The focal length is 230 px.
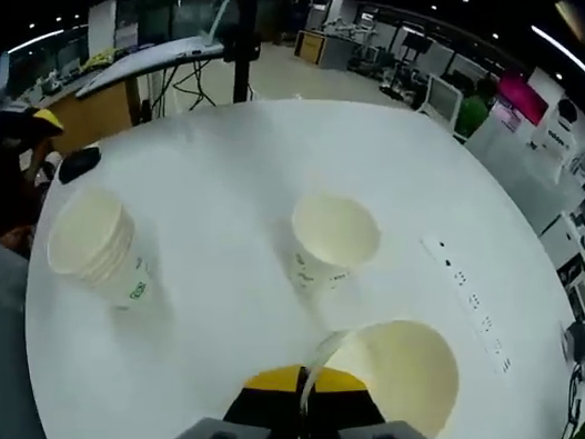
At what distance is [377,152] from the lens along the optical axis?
0.444 meters

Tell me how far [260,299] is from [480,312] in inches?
12.53

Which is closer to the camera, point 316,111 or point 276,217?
point 276,217

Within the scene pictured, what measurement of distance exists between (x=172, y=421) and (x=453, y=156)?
0.847 m

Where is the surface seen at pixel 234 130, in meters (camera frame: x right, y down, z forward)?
(-0.108, -0.167, 0.402)

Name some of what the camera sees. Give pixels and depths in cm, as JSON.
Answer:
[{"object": "single cup", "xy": [331, 238], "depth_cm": 17.4}]

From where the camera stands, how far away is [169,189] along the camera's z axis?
287mm

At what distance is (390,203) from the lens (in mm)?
343

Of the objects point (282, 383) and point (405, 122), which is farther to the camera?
point (405, 122)

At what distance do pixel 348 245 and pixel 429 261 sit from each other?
0.193 m

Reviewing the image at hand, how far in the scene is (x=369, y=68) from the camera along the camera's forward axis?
3.955 m

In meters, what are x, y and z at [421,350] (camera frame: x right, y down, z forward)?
(0.083, 0.082, 0.115)

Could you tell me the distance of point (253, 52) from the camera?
1.421 ft

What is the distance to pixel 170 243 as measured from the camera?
0.236 m

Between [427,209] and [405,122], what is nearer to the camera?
[427,209]

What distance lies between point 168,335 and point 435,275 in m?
0.331

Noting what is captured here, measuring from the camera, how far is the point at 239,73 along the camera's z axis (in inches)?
18.85

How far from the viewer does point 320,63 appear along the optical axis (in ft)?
11.928
